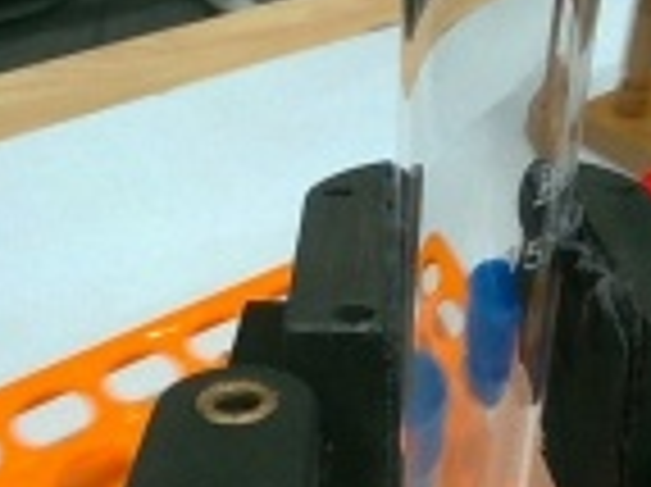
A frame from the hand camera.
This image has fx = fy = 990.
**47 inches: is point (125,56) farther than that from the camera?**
nope

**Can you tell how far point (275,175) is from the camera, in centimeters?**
39

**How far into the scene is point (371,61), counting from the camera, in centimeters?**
47

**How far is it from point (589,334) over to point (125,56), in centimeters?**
48

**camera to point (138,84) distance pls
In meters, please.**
0.49

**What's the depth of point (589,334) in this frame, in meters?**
0.07

